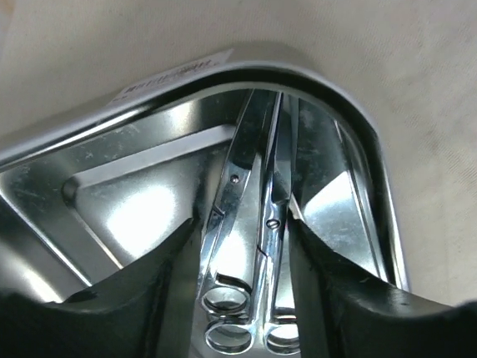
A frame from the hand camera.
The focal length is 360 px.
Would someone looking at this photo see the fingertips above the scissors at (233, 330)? yes
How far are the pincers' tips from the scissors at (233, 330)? 7 cm
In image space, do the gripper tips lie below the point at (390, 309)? no
